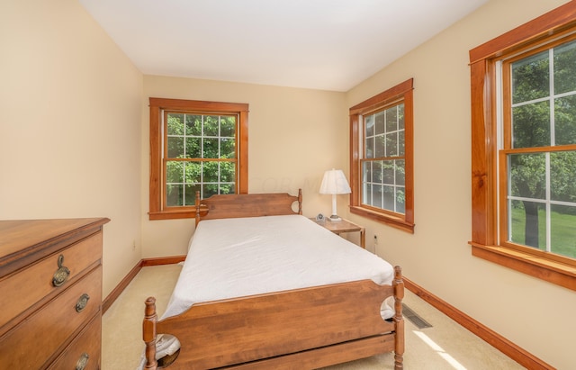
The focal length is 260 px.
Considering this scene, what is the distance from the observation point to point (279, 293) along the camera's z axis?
1381mm

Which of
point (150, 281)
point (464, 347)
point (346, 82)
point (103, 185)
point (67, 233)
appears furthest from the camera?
point (346, 82)

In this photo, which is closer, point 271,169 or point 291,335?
point 291,335

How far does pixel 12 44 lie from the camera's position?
1370 mm

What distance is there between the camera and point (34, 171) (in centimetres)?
154

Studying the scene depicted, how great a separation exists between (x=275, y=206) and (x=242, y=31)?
2159 mm

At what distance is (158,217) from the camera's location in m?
3.40

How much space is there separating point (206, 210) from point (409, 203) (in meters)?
2.53

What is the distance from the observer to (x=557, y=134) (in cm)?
160

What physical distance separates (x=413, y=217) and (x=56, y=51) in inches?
128

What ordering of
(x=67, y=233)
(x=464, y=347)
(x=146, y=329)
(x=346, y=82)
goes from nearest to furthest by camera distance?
(x=67, y=233) → (x=146, y=329) → (x=464, y=347) → (x=346, y=82)

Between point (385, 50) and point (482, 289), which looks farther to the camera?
point (385, 50)

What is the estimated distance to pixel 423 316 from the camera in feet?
7.26

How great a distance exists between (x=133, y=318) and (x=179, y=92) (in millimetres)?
2684

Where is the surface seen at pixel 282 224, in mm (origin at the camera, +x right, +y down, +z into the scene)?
(-69, 466, 3006)

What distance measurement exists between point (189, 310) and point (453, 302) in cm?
217

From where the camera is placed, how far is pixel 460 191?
7.13 ft

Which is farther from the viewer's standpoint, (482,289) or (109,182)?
(109,182)

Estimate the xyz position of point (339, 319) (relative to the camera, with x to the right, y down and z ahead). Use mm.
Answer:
(295, 765, 1457)

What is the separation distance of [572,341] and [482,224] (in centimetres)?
79

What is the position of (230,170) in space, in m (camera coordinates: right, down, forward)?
(-0.83, -0.21, 3.71)

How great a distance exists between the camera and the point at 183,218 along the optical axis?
3482 mm

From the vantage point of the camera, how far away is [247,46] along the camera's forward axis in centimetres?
261
